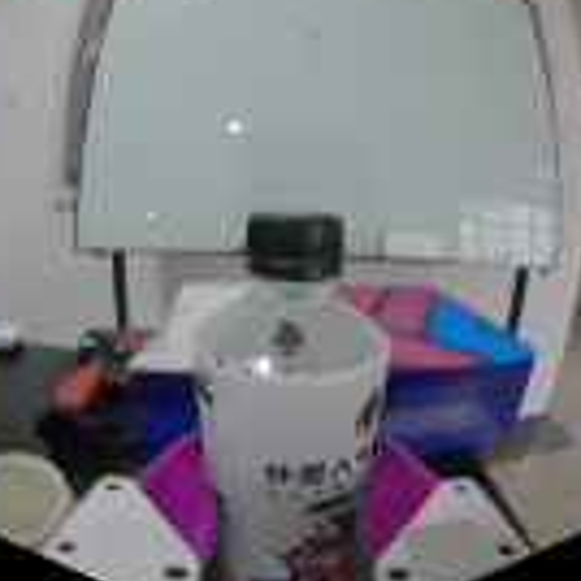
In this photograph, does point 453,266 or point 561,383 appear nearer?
point 453,266

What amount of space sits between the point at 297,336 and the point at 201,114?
0.786 metres

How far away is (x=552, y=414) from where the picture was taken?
5.528 feet

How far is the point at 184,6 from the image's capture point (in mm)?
702

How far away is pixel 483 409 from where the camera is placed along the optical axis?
13.53 inches

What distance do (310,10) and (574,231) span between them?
135.9 centimetres

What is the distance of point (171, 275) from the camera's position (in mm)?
1223

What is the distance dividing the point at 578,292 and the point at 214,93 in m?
4.706

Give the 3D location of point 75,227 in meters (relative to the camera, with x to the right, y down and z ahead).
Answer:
(-0.498, -0.143, 0.771)

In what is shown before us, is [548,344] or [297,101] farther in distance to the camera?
[548,344]

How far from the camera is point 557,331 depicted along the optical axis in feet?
4.646

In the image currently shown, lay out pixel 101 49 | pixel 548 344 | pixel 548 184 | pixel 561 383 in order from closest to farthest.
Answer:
1. pixel 101 49
2. pixel 548 184
3. pixel 548 344
4. pixel 561 383

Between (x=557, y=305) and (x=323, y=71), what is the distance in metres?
1.394

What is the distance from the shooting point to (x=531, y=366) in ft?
1.095

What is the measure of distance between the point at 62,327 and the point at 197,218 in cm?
92.3

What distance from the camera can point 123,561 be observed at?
0.206 ft

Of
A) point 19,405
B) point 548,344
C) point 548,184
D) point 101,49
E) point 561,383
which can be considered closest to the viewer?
point 19,405

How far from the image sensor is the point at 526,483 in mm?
1202

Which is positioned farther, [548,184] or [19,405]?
[548,184]

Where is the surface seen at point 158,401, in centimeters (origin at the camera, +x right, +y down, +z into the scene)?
(-11.8, 9.9, 31.5)

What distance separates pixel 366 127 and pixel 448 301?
446 mm

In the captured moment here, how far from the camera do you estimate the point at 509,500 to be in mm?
1130

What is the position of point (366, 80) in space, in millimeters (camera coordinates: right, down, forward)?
(171, -469, 744)
